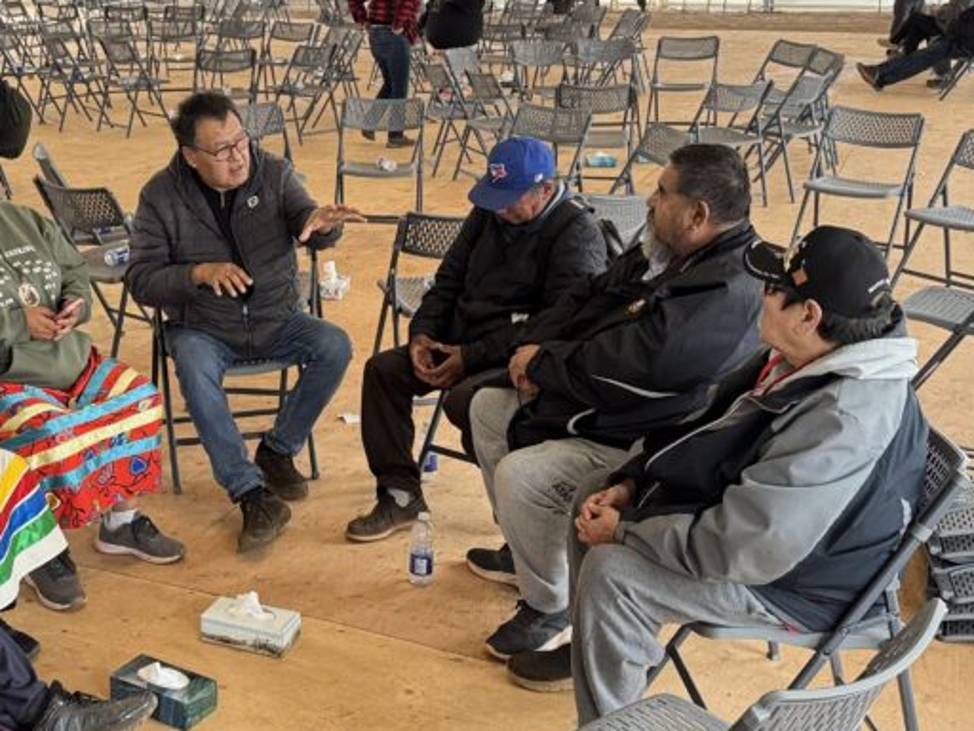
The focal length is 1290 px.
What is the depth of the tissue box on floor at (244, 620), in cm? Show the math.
Opposite edges: (203, 610), (299, 635)
Actual size ≈ 25.0 cm
Apparent size = sqrt((299 - 203)^2 + (635 - 610)^2) = 99 px
Depth = focal length * actual size / apparent size = 1290 * 25.0 / 99 = 325.8 cm
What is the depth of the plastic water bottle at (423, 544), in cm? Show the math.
Opposite edges: (422, 512), (421, 585)
Actual size ≈ 20.2 cm
Apparent size = sqrt((422 - 421)^2 + (585 - 512)^2) = 73 px
Depth = focal length * actual size / apparent size = 1290 * 20.2 / 73 = 357.0 cm
